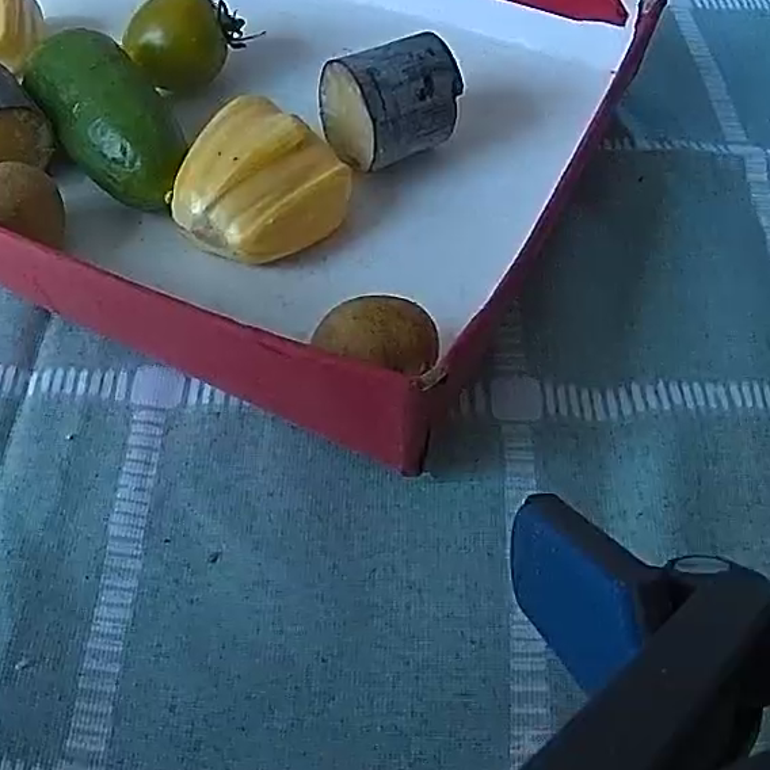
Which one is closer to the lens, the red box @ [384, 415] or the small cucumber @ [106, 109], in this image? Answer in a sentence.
In this photo, of the red box @ [384, 415] and the small cucumber @ [106, 109], the one closer to the camera is the red box.

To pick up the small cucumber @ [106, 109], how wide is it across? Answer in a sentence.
The width across the small cucumber @ [106, 109] works out to 3.2 centimeters.

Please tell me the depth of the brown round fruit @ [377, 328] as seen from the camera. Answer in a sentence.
Judging by eye, the brown round fruit @ [377, 328] is 23.0 centimeters from the camera.

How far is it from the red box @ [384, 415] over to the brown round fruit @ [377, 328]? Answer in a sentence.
Measured point to point, the red box @ [384, 415] and the brown round fruit @ [377, 328] are 2.2 centimeters apart.

